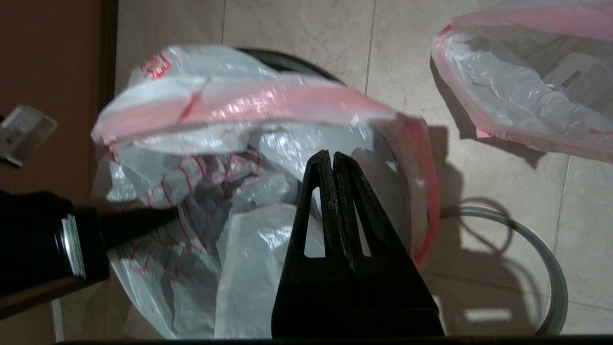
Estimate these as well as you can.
depth from camera for point (x=576, y=119)
A rough figure will do.
Answer:
26 centimeters
What distance separates point (x=69, y=31) from the camera? A rough figure will do.
Answer:
65 centimeters
Figure out whether point (x=117, y=83) or point (x=608, y=205) is nearer the camera.
Answer:
point (x=608, y=205)
How far from the camera would you say point (x=532, y=166) is? A rough figure will do.
Answer:
45 centimeters
Tell me the distance from the viewpoint to point (x=462, y=81). A rough figure will do.
Answer:
40 centimeters
Please tell me the depth of point (x=504, y=110) as seen from the camera. A rough figure will do.
Answer:
34 centimeters
